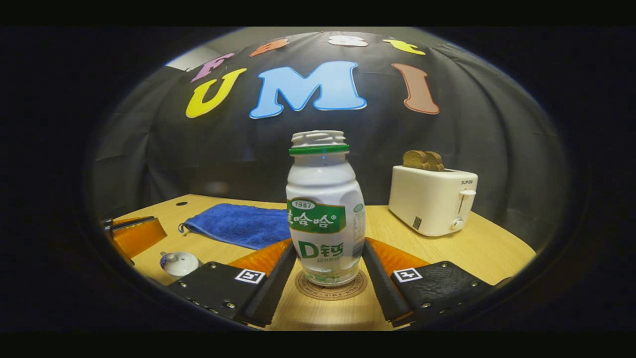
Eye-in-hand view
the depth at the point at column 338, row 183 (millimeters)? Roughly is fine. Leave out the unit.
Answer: 94
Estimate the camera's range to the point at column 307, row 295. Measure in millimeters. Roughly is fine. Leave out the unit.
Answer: 136
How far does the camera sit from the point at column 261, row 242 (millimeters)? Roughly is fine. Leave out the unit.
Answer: 243
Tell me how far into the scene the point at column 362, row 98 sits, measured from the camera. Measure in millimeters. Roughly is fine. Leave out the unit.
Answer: 356
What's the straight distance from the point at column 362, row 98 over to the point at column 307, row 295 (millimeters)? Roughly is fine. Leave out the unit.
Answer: 536
